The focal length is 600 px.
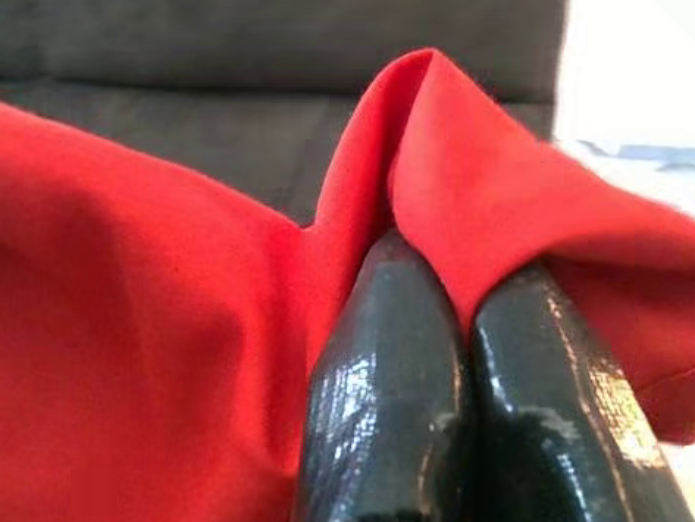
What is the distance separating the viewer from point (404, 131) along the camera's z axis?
3.62 inches

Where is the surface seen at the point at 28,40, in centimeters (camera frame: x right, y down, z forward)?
(-42.5, -29.4, 79.0)

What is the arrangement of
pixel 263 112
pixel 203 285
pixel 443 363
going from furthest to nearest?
1. pixel 263 112
2. pixel 203 285
3. pixel 443 363

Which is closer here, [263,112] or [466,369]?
[466,369]

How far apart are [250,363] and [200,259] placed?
0.66 inches

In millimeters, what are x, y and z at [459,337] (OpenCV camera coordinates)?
(11, 8, 61)

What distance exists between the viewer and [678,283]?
3.36 inches

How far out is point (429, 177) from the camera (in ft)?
0.256

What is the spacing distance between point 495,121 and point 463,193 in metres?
0.024

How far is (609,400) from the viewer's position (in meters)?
0.057

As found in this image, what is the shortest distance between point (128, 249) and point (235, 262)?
1.5 cm

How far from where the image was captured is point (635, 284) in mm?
85

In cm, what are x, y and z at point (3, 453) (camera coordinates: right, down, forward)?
(-5.5, 3.1, 9.6)

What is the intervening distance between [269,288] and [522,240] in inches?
1.48

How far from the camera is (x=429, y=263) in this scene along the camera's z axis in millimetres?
69

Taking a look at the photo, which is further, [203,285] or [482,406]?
[203,285]

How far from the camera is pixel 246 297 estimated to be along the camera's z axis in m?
0.085

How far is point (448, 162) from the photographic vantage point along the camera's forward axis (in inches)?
3.13

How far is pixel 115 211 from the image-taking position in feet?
0.269

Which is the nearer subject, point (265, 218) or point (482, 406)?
point (482, 406)

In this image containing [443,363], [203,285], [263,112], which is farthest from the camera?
[263,112]

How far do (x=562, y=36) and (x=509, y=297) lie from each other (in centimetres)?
74.5
